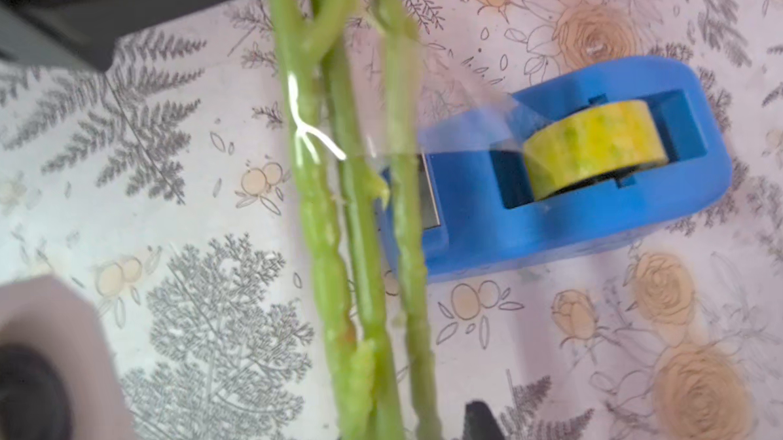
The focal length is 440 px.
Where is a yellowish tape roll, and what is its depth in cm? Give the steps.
Location: (605, 142)
Edges: (582, 110), (600, 176)
Apparent span = √((600 − 582)² + (176 − 110)²) = 68 px
Actual span ≈ 1.9 cm
Depth = focal length × actual span ÷ apparent span = 440 × 1.9 ÷ 68 = 12.3 cm
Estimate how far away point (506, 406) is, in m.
0.17
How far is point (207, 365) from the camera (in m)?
0.16
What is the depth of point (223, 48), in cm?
19.0
